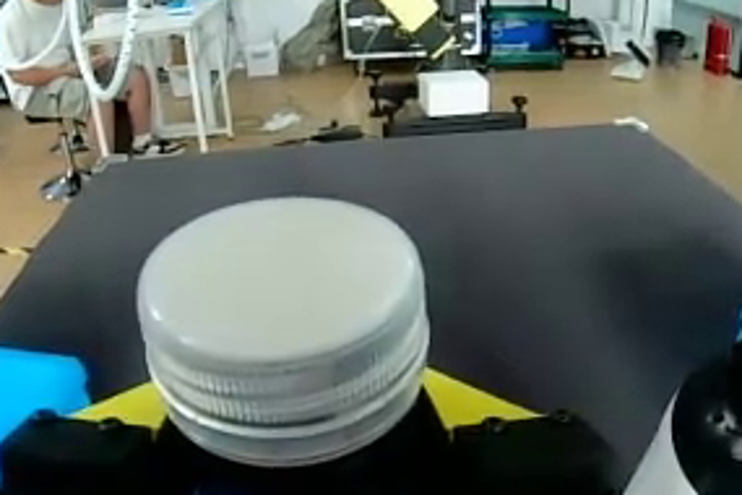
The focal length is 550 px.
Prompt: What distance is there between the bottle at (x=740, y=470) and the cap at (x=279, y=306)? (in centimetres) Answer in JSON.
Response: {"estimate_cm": 11.8}

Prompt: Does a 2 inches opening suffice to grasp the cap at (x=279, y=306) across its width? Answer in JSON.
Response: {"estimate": true}

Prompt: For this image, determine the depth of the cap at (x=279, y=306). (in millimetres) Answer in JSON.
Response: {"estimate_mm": 74}

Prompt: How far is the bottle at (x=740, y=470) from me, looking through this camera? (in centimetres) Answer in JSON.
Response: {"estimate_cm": 8.9}

